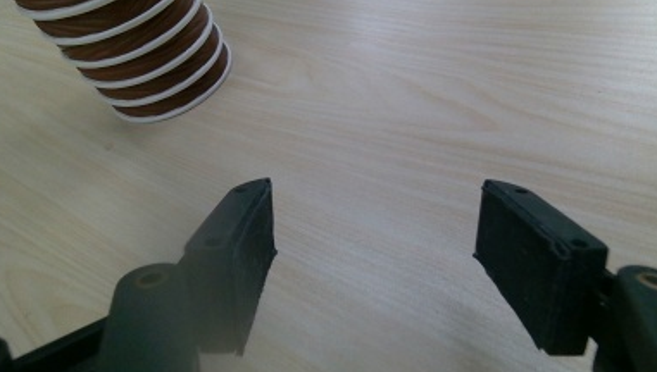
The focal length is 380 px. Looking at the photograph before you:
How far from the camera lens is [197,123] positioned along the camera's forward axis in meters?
0.229

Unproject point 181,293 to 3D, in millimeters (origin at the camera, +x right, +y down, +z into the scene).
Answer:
(-24, 18, 62)

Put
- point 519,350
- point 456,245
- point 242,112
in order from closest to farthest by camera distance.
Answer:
point 519,350
point 456,245
point 242,112

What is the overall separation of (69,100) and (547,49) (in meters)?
0.315

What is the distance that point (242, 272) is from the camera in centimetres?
7.5

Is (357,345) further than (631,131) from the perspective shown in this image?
No

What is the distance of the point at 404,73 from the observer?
0.701 feet

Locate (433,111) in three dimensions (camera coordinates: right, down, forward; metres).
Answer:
(0.055, -0.039, 0.193)

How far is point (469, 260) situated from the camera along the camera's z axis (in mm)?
145

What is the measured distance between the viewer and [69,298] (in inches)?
6.96

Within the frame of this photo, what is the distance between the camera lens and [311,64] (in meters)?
0.236

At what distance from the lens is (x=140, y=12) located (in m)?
0.190

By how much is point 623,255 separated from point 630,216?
18 millimetres

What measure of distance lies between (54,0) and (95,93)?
104 mm

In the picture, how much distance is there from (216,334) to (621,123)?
7.43 inches

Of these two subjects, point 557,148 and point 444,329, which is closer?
point 444,329

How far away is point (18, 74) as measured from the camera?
313 mm

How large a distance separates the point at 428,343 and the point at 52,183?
0.743 feet

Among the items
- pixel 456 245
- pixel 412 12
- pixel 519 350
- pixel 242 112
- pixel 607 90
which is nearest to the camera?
pixel 519 350

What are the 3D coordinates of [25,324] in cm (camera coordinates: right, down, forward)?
(-13.7, 6.3, 17.4)

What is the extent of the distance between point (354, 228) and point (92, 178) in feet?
0.524

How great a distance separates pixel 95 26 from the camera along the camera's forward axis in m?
0.187
